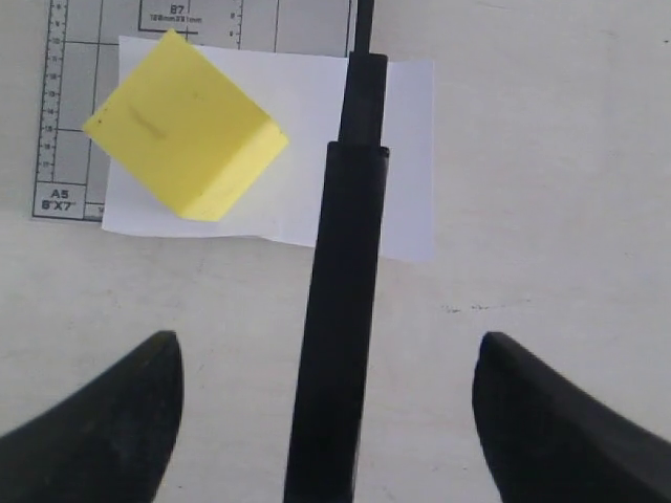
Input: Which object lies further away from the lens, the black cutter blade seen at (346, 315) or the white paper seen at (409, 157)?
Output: white paper
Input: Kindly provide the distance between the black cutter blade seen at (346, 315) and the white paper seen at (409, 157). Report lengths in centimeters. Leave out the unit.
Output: 15.4
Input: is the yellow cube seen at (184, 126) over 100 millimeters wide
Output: No.
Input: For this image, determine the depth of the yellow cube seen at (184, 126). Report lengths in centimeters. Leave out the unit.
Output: 22.7
